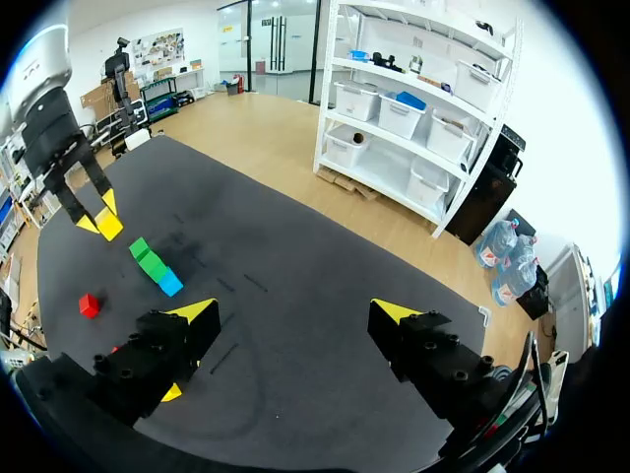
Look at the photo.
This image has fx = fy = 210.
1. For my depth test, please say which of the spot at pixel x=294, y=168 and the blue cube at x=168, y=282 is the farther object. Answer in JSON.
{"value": "spot at pixel x=294, y=168"}
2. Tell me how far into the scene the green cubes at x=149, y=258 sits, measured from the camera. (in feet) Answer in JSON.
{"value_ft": 0.8}
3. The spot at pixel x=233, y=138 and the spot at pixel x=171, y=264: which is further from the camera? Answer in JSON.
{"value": "spot at pixel x=233, y=138"}
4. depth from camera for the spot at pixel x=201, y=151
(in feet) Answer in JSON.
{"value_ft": 6.0}
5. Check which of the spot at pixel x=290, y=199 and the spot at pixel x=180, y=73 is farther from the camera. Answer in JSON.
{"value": "spot at pixel x=180, y=73"}
